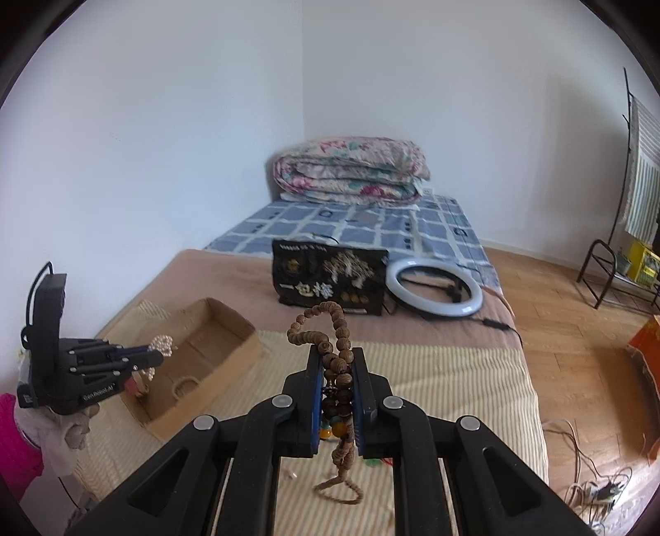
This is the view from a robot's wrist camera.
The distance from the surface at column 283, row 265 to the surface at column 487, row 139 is 151.2cm.
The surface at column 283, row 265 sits 51.7cm from the camera.
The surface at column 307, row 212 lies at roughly 109.3cm from the camera.
